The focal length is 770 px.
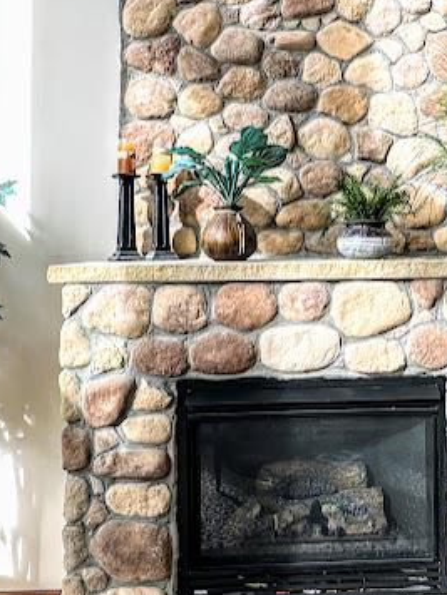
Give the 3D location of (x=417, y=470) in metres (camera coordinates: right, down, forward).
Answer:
(0.62, 0.55, 2.43)

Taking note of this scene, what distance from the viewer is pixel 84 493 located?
2404 millimetres

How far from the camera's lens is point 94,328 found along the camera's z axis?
2.38 m

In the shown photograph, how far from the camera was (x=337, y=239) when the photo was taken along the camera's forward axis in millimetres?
2638

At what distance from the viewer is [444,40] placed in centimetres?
274

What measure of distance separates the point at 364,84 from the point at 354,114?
12 cm

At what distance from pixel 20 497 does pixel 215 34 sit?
186 centimetres

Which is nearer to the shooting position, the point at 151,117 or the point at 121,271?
the point at 121,271

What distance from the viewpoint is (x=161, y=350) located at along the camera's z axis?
237 cm

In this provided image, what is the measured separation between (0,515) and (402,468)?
1.52m

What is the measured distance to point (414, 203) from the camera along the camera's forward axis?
2791mm

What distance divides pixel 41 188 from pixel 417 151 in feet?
4.61

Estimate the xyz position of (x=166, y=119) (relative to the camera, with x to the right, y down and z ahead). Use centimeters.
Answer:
(-21, -66, 283)

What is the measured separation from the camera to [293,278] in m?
2.32

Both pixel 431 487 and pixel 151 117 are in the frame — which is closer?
pixel 431 487

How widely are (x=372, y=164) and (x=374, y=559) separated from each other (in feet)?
4.45

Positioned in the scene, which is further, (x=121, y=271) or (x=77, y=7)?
(x=77, y=7)

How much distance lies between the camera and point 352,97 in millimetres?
2771

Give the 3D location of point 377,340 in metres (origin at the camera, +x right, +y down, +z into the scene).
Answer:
(0.47, 0.13, 2.33)

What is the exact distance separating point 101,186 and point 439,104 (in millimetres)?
1296

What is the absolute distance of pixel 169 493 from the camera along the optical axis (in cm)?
239
